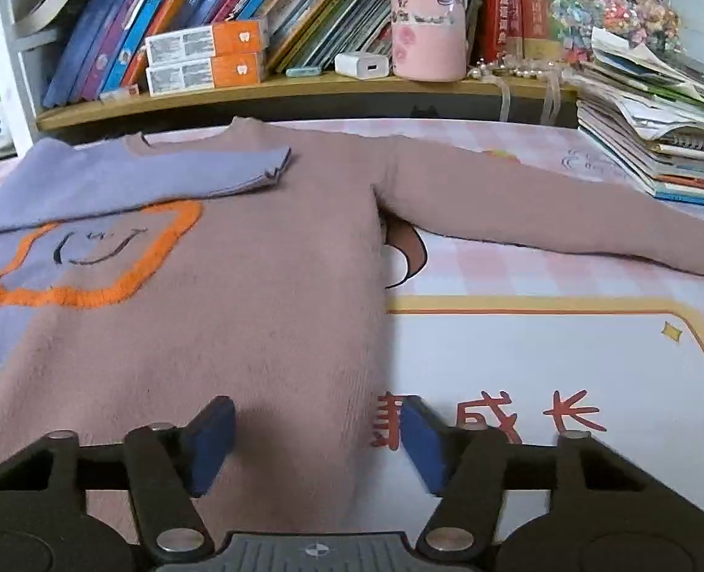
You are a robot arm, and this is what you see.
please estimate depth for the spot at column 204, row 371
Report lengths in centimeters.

About 18.1 cm.

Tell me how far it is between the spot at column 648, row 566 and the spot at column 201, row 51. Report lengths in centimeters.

About 57.6 cm.

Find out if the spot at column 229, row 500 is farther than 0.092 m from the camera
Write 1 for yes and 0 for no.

1

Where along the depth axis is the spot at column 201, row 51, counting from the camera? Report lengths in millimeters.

About 474 mm.

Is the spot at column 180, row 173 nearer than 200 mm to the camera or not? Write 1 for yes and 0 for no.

0

